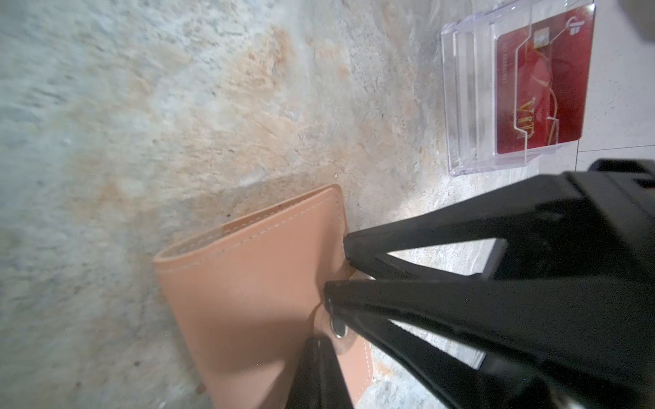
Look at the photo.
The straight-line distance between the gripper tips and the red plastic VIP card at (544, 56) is 9.1 inches.
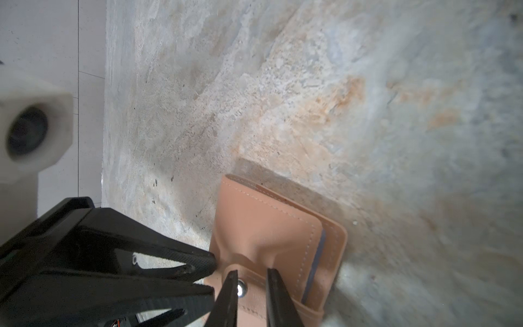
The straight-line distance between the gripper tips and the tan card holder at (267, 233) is 1.0 inches.
